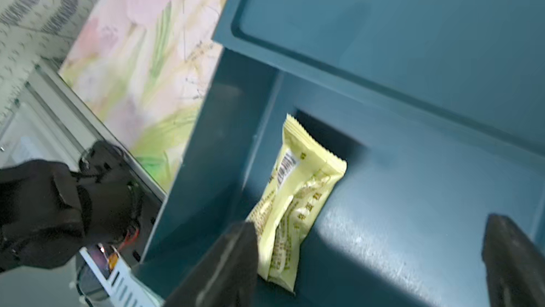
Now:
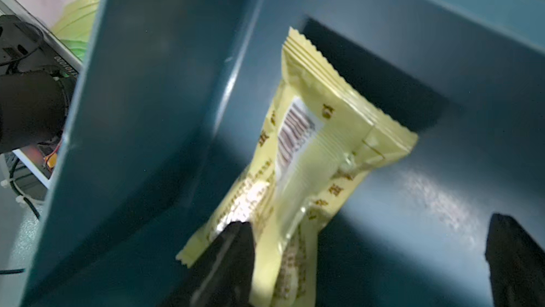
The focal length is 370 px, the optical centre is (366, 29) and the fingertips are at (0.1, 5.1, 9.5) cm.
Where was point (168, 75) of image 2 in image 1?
[222, 146]
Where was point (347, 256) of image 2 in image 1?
[314, 251]
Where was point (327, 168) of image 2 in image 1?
[300, 185]
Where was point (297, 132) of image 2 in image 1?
[287, 166]
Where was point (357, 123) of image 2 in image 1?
[318, 161]
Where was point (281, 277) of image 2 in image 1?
[275, 254]
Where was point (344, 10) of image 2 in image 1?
[314, 104]
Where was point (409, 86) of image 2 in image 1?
[344, 140]
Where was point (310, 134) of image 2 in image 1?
[293, 166]
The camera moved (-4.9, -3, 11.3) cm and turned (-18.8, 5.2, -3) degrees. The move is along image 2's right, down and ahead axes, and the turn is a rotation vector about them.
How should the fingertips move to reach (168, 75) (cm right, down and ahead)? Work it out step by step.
Match in image 1: (222, 146)
Lens distortion: small, but non-square pixels can throw off triangulation
Depth by eye ≈ 11.3 cm
Right of the camera = (x − centre x) × depth / focal length = (168 − 366) × 11.3 / 370 = -6.0 cm
Down from the camera = (y − centre y) × depth / focal length = (75 − 29) × 11.3 / 370 = 1.4 cm
From the fingertips = (right, down, depth) − fingertips = (-6.0, 1.4, 11.3) − (0.1, 5.1, 9.5) = (-6.1, -3.7, 1.8) cm
Is that point where the fingertips would close? no
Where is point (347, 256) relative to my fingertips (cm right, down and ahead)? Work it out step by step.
Match in image 1: (314, 251)
Lens distortion: small
Without the rotation = (314, 251) rotated by (18.8, -5.2, 3) degrees = (280, 108)
Shift in y = 108 − 256 = -148 px
Pixels from centre = 108 − 29 = 79 px
Depth = (focal length × move down − pixels from centre × move ahead) / shift = (370 × (-3) − 79 × 11.3) / (-148) = (-1110 − 892.7) / (-148) = -2002.7 / (-148) = 13.5 cm
Right of the camera ≈ -0.7 cm
Down from the camera ≈ 7.8 cm
From the fingertips = (right, down, depth) − fingertips = (-0.7, 7.8, 13.5) − (0.1, 5.1, 9.5) = (-0.8, 2.7, 4.0) cm
Is that point where the fingertips would close? no
